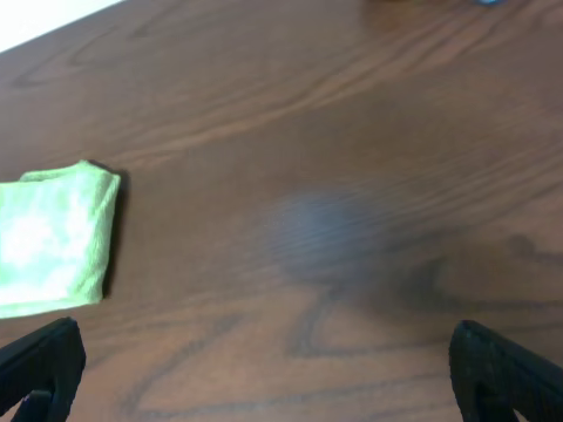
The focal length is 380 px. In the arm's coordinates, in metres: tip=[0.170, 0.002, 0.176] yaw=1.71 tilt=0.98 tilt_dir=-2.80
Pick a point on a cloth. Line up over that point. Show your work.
Cloth: at (27, 271)
Where the gripper would land: (341, 398)
Offset right in the picture ≈ -0.267 m
Offset up in the picture ≈ 0.103 m
Picture right, in the arm's axes = (cos(yaw), sin(yaw)) = (cos(1.71), sin(1.71)) = (-0.139, 0.990)
Picture up, in the arm's axes = (-sin(yaw), cos(yaw)) = (-0.990, -0.139)
Move = offset right × picture right + offset up × picture up = -0.267 × (-0.139, 0.990) + 0.103 × (-0.990, -0.139) = (-0.065, -0.279) m
New position = tip + move = (0.170, 0.002) + (-0.065, -0.279) = (0.105, -0.277) m
Distance to move = √((-0.065)² + (-0.279)²) = 0.286 m
Lined up to begin with (within 0.02 m)? 0.286 ≥ 0.02, so no
